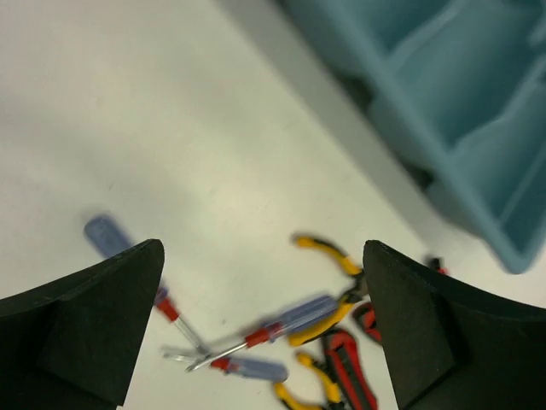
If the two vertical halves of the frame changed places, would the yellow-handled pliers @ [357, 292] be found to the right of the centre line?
no
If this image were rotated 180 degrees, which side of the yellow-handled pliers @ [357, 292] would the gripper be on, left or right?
right
